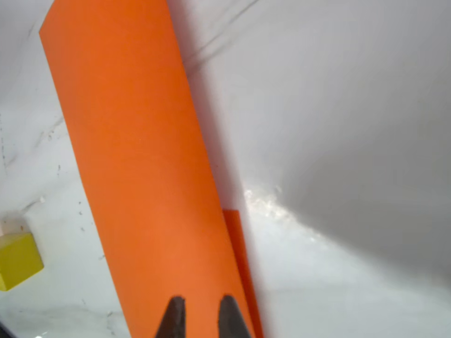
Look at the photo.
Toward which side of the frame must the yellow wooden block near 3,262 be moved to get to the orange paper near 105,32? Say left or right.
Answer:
Right.
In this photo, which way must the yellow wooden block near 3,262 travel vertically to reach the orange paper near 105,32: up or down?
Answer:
Up.
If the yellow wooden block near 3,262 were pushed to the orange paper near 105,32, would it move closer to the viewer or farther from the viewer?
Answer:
Closer.
